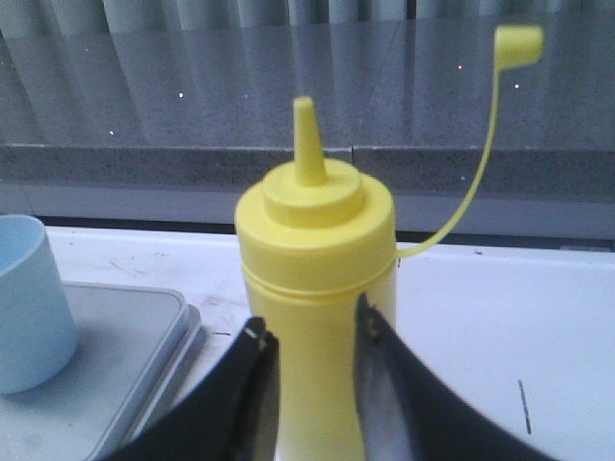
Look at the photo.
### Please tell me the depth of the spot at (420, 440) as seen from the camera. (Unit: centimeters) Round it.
6

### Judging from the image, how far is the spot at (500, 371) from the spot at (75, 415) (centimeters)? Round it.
25

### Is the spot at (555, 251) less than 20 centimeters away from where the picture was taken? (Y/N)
N

